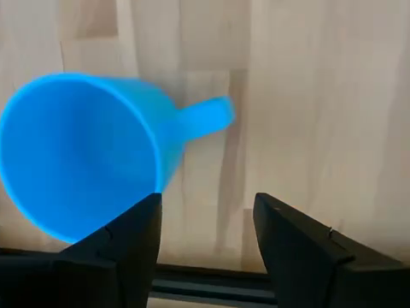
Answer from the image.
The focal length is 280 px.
Input: From this vantage point, how far off is the spot at 324,185 in centimeters? Just the number.
Output: 21
Input: please estimate depth for the spot at 250,266
In centimeters, please. Just the number.
Output: 24
Input: The spot at 22,31 is how far from the spot at 250,266 in centimeters? Just the number.
Output: 26
Input: Please verify whether the lens is less than 44 cm from the spot at 179,202. Yes or no?
Output: Yes
Input: What's the camera's distance to the spot at 281,154 in centimeters? Just the number.
Output: 21
Input: Estimate depth: the spot at 362,194. In centimeters, please. Just the number.
Output: 21
Input: camera to the spot at 368,91 distance pls
In centimeters, please. Just the number.
Output: 19
